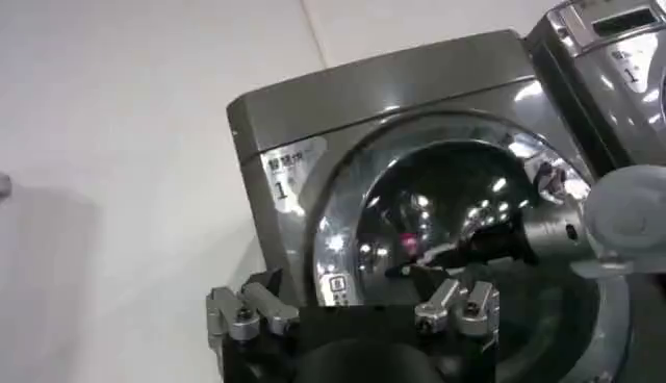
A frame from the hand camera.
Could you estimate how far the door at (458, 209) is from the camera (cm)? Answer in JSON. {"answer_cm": 67.7}
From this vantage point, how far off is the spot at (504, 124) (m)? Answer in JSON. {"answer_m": 0.666}
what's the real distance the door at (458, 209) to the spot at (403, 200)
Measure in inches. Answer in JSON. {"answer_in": 4.4}
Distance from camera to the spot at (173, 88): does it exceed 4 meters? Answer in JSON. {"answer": false}
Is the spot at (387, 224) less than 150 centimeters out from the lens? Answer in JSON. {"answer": true}
